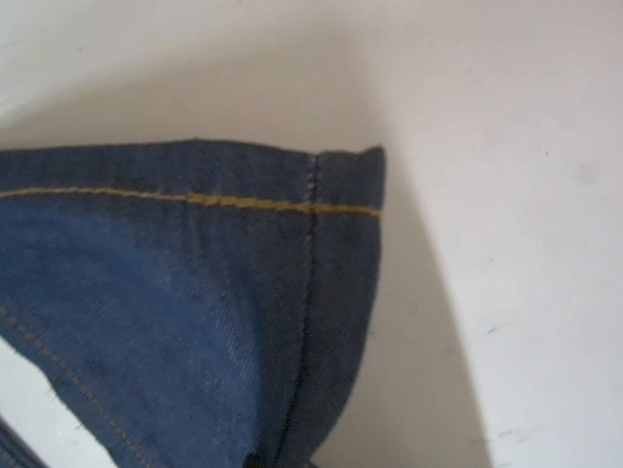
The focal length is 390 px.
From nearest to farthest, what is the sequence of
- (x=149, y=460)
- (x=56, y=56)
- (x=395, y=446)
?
(x=56, y=56), (x=149, y=460), (x=395, y=446)

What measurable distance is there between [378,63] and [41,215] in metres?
0.127

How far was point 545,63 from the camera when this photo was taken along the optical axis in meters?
0.154

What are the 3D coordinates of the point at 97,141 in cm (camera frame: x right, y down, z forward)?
(-7.4, -3.0, 12.8)

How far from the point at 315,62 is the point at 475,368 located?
15.8 centimetres

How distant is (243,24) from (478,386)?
193 mm

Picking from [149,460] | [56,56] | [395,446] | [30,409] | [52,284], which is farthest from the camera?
[395,446]

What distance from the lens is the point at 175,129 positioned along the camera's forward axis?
0.133 meters

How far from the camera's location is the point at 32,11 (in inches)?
4.50

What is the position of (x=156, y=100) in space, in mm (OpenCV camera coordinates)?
(-53, -42, 129)

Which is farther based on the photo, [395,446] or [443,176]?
[395,446]

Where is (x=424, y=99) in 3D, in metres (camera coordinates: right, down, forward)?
(0.040, -0.045, 0.149)

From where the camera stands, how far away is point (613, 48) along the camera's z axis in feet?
0.516

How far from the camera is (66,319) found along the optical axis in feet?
0.482

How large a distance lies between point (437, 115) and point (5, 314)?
0.184 metres

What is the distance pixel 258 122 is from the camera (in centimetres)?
13.9

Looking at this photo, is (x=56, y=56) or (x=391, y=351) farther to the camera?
(x=391, y=351)

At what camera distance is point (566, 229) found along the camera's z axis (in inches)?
7.16

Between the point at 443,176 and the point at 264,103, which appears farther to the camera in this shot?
the point at 443,176

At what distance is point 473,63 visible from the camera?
0.485ft

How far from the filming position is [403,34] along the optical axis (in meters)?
0.140

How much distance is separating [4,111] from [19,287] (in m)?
0.061

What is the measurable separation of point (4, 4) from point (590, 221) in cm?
23.4
